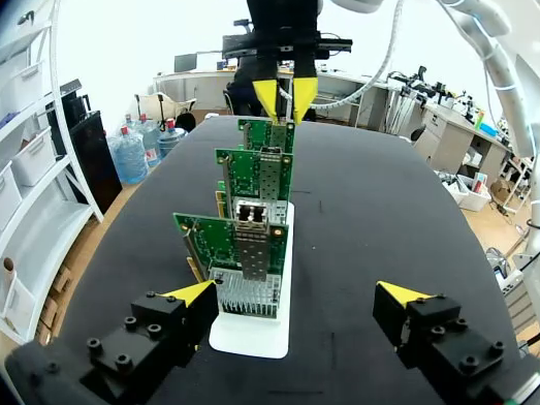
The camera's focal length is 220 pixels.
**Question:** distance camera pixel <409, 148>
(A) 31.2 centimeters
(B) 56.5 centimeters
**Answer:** (B)

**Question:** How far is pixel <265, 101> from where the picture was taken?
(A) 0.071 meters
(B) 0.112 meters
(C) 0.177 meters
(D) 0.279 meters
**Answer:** (C)

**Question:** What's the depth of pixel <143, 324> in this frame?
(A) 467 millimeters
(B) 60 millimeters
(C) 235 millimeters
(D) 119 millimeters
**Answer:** (B)

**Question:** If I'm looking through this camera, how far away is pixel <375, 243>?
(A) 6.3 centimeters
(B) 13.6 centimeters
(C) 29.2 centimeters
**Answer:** (C)

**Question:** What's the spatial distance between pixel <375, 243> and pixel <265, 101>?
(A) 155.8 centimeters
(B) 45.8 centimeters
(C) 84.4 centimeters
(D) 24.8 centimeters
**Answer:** (D)

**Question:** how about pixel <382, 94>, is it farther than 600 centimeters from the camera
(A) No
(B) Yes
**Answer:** (A)

